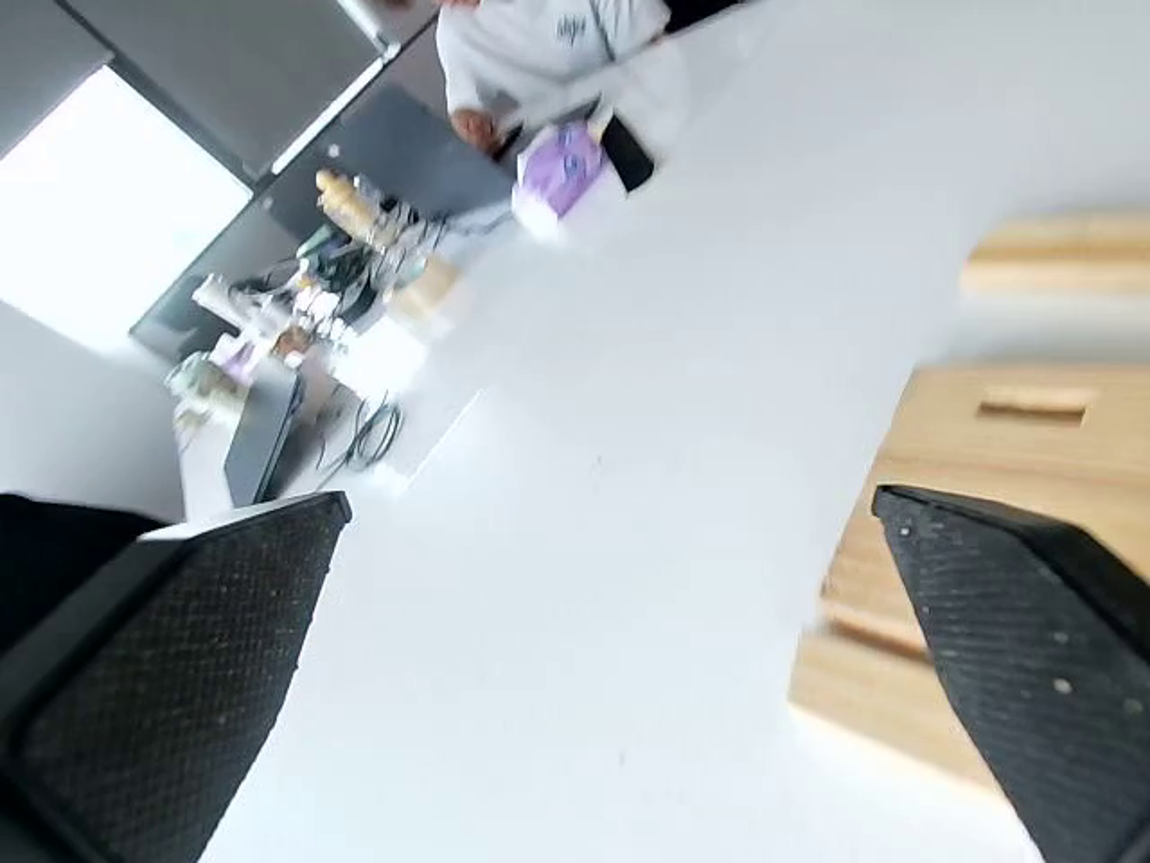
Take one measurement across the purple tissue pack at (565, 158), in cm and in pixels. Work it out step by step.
Actual size ≈ 10.8 cm
Edges: (531, 197), (589, 132)
Apparent size = sqrt((589 - 531)^2 + (197 - 132)^2) = 87 px
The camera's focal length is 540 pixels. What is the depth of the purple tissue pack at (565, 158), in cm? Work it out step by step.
Depth = focal length * actual size / apparent size = 540 * 10.8 / 87 = 67.0 cm
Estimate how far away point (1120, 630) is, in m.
0.052
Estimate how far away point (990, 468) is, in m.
0.205
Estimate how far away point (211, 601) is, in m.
0.065
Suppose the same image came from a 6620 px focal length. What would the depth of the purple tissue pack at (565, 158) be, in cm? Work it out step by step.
Depth = focal length * actual size / apparent size = 6620 * 10.8 / 87 = 821.8 cm
